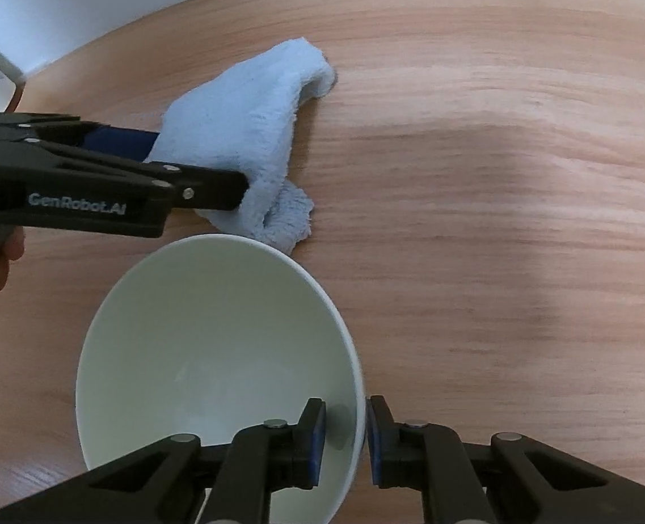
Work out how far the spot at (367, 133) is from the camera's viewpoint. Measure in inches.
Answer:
~10.6 in
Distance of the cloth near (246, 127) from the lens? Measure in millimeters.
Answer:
~239 mm
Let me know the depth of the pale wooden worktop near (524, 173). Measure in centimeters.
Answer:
~23.0 cm
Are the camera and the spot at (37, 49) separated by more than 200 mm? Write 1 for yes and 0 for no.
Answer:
1
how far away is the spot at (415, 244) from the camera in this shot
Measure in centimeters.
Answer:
~23.7 cm
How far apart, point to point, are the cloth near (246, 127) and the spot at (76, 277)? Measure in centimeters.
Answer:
~19.8 cm
